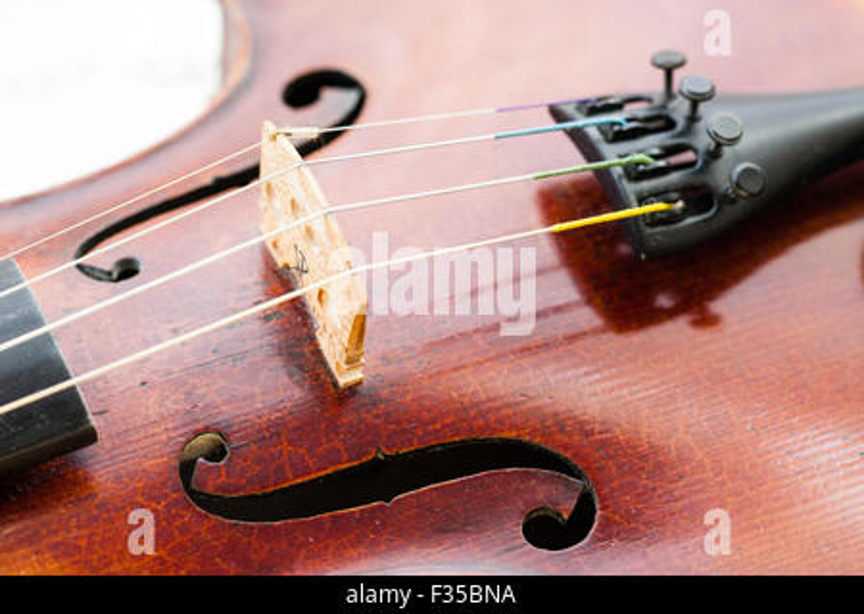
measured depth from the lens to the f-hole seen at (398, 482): 230 mm
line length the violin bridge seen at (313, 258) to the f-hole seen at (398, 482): 36 mm
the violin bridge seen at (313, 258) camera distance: 225 mm
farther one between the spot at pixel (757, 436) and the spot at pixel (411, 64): the spot at pixel (411, 64)
